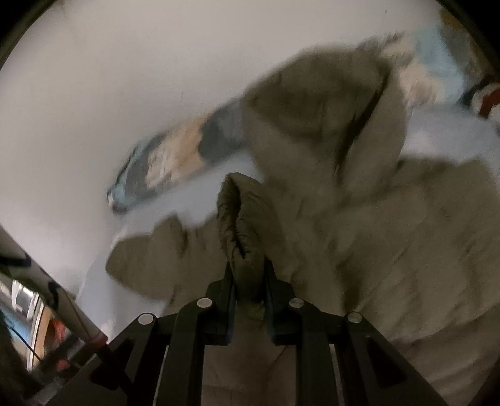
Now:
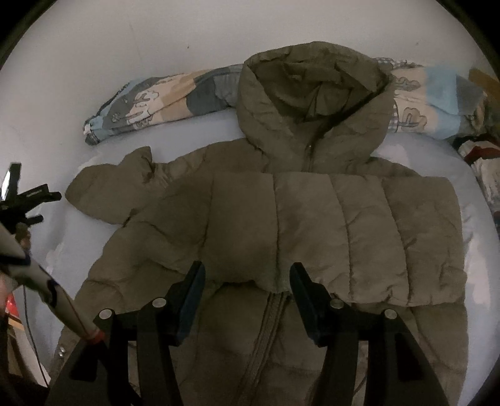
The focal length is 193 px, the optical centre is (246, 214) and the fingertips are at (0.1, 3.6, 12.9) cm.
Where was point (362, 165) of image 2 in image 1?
[393, 175]
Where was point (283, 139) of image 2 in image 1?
[306, 174]
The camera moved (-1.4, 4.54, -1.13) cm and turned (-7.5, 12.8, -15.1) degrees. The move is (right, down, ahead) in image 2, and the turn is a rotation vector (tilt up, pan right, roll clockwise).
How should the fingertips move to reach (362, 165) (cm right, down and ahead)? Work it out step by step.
Match in image 1: (393, 175)
Lens distortion: too large to triangulate
Estimated depth: about 27.2 cm
Right of the camera: about 19.2 cm
Down from the camera: about -8.3 cm
Offset = (right, down, depth) - fingertips = (19.2, -8.3, 27.2) - (0.1, 3.6, 12.9) = (19.1, -11.9, 14.3) cm
Between the fingers? no
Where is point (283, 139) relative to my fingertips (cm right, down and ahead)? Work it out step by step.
Match in image 1: (306, 174)
Lens distortion: too large to triangulate
Estimated depth: about 31.7 cm
Right of the camera: about 6.5 cm
Down from the camera: about -13.2 cm
Offset = (right, down, depth) - fingertips = (6.5, -13.2, 31.7) - (0.1, 3.6, 12.9) = (6.4, -16.8, 18.8) cm
Between the fingers? no
